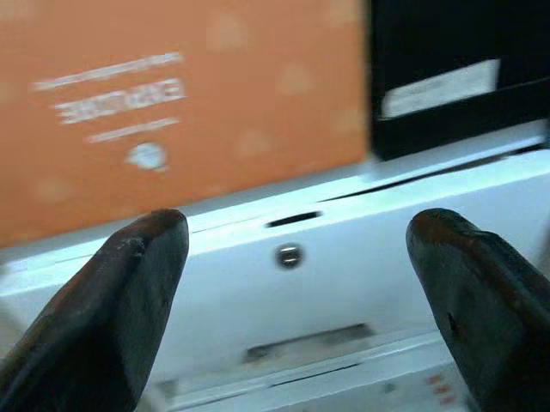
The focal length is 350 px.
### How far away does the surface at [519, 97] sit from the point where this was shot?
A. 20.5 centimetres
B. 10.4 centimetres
A.

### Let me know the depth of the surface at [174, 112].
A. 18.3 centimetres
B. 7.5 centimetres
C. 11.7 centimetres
A.

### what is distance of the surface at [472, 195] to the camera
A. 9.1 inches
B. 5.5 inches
A.

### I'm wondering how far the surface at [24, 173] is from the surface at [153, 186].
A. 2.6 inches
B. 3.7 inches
A.

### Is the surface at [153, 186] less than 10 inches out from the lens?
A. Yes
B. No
A.

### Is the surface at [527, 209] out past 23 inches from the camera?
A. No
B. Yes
A.

